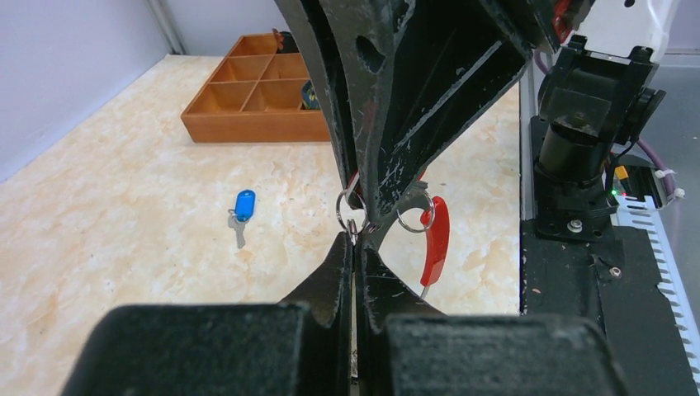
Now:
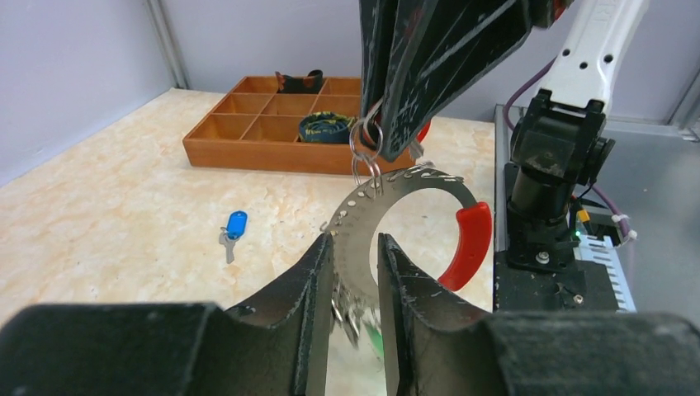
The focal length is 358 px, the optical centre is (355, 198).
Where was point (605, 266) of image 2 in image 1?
[646, 232]
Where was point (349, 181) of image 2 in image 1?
hidden
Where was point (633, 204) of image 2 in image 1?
[682, 153]
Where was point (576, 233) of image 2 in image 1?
[612, 192]
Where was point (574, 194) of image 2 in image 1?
[614, 151]
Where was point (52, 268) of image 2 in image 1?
[67, 262]
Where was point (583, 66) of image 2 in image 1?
[628, 3]
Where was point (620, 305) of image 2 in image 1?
[663, 276]
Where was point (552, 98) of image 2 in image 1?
[587, 46]
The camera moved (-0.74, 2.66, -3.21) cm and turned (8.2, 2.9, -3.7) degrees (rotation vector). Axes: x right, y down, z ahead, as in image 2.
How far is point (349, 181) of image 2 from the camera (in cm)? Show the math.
Same point in image 1: hidden, so can't triangulate
Depth by eye ≈ 52.2 cm
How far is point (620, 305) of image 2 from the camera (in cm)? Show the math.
Same point in image 1: (663, 276)
Lens distortion: small
Corrected for the turn = (663, 276) rotated by (-8.2, -2.9, 3.7) degrees = (639, 347)
Shift in y = 347 - 305 = 42 px
Pixels from centre = 347 - 198 = 149 px
Depth = (focal length · move down - pixels from centre · move ahead) / shift = (358 · 2.66 - 149 · (-3.21)) / 42 = (952.28 - (-478.29)) / 42 = 1430.57 / 42 = 34.1 cm
